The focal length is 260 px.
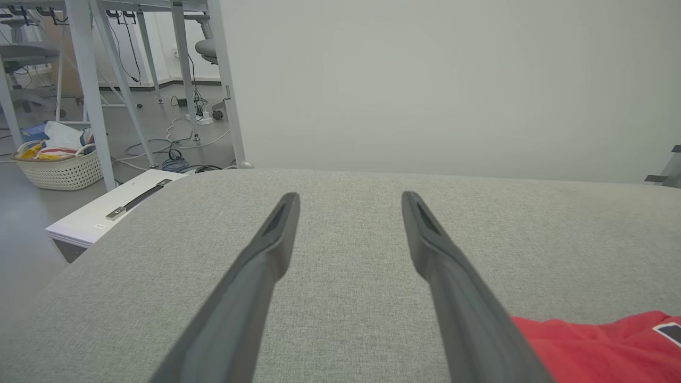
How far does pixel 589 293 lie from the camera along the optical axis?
0.816 feet

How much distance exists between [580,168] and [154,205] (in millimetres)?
959

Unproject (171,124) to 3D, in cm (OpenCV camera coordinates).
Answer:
(-119.0, -41.2, 180.3)

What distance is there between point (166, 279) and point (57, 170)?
120.7 cm

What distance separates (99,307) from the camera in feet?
0.772

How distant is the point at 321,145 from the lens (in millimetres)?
701

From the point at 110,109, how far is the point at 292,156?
229.5 cm

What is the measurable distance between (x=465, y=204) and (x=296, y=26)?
0.499 m

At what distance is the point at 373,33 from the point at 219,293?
1.987 ft

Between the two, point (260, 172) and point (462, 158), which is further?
point (462, 158)

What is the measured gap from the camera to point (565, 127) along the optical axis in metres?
0.609

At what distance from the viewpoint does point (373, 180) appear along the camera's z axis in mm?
446

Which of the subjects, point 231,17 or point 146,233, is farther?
point 231,17

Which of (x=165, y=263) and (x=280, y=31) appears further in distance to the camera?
(x=280, y=31)

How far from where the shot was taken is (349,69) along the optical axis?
1.943 feet

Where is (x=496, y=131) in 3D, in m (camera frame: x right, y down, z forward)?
(0.385, -0.128, 0.630)

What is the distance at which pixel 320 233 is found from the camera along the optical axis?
1.045ft

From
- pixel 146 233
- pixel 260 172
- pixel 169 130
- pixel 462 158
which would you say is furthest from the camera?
pixel 169 130

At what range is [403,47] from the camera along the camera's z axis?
55.7cm

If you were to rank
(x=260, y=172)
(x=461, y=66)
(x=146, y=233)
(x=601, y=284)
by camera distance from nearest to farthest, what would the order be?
(x=601, y=284) → (x=146, y=233) → (x=260, y=172) → (x=461, y=66)

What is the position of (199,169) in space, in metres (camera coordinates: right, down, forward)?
(-0.612, -0.058, 1.122)

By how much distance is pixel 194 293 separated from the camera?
247mm

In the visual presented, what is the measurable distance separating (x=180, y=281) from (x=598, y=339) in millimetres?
378
